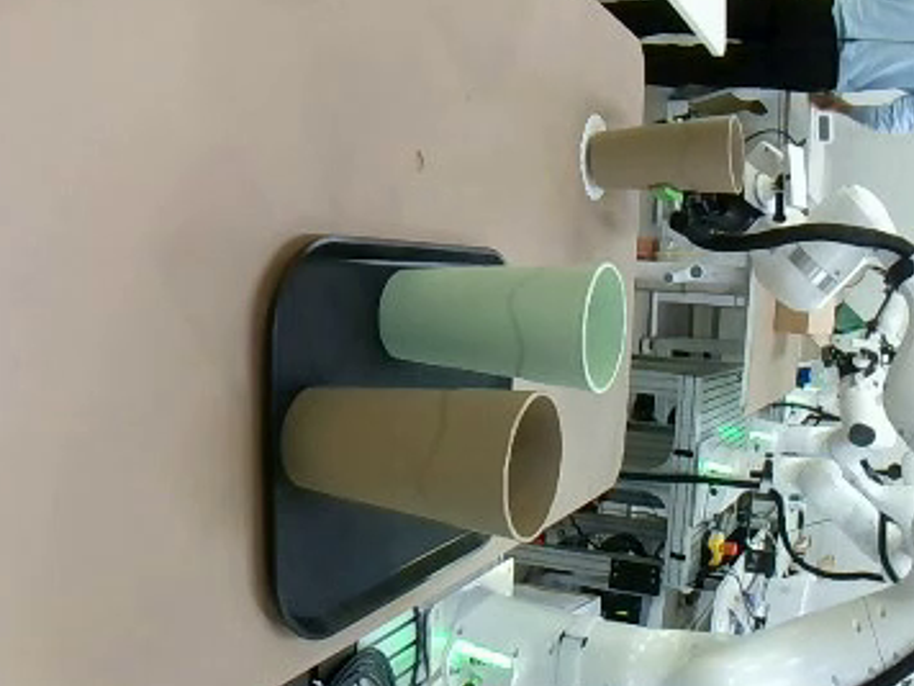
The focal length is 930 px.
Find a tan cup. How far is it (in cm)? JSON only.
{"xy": [455, 458], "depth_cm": 50.1}
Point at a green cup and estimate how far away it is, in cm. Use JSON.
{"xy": [548, 325], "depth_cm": 58.1}
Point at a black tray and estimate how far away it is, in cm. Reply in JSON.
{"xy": [342, 561], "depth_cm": 64.2}
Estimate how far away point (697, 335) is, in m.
3.144
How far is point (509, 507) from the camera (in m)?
0.545
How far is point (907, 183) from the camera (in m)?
4.571
